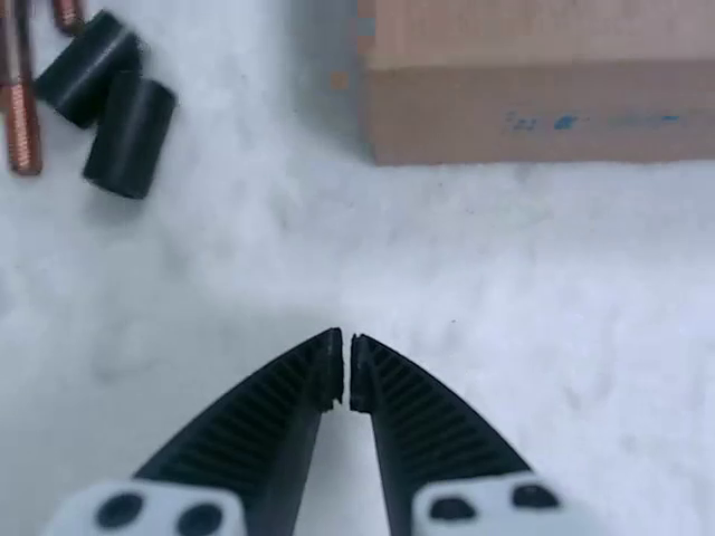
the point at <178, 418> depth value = 0.15 meters.
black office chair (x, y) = Not in frame.
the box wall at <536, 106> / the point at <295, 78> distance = 0.08 meters.
